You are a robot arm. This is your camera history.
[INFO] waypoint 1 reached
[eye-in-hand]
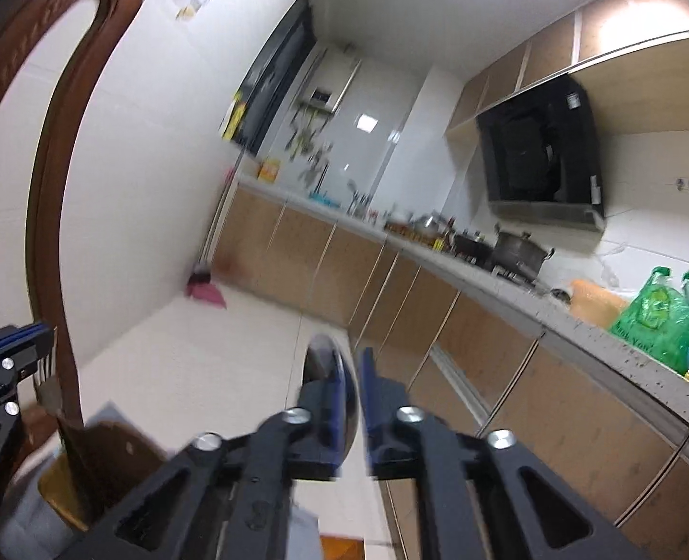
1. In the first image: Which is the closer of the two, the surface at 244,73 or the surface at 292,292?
surface at 244,73
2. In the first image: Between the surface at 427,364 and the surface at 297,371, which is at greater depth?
surface at 297,371
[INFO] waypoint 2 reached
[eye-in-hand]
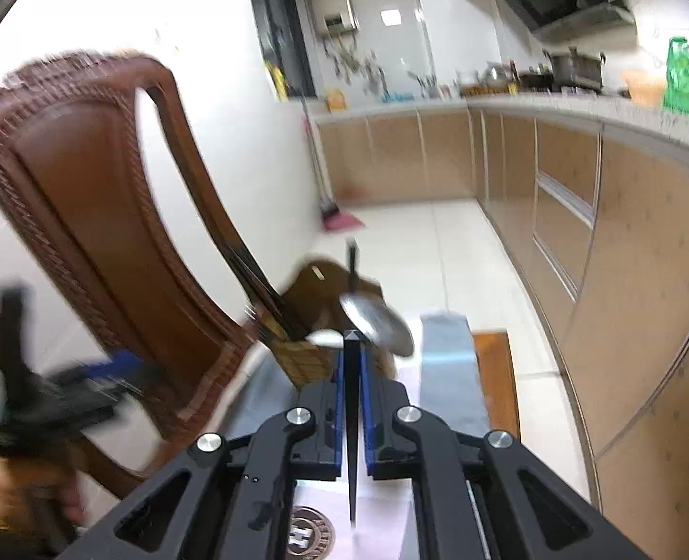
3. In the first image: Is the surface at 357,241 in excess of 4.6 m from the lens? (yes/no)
No.
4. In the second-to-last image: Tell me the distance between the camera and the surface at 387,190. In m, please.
2.24
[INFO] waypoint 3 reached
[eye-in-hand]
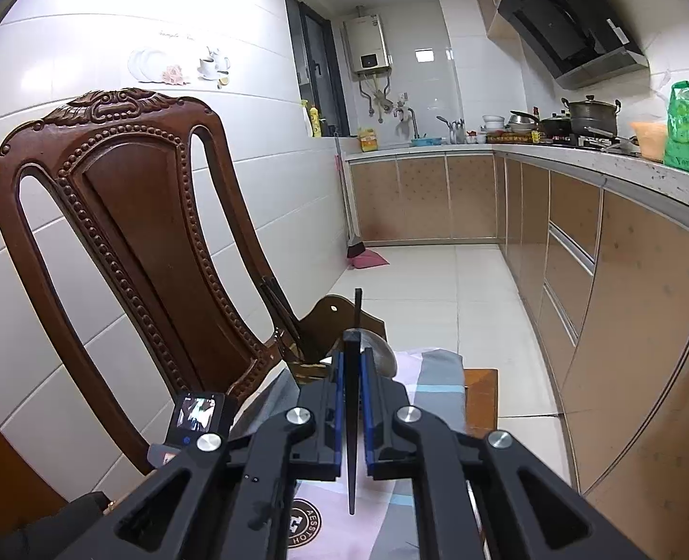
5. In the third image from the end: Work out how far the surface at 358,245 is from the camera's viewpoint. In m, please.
2.08
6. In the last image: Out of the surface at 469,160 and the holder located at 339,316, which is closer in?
holder located at 339,316
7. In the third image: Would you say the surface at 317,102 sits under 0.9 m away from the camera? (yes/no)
No.
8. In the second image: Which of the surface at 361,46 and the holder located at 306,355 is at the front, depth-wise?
holder located at 306,355
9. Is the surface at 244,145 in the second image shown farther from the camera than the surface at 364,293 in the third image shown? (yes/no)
No.
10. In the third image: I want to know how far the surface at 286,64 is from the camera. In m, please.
1.32
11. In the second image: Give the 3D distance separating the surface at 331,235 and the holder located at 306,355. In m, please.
1.72
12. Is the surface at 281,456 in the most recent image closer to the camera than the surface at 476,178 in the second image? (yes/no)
Yes.
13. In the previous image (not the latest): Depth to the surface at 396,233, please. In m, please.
1.82
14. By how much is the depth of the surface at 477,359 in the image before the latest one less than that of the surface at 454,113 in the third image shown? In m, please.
1.69
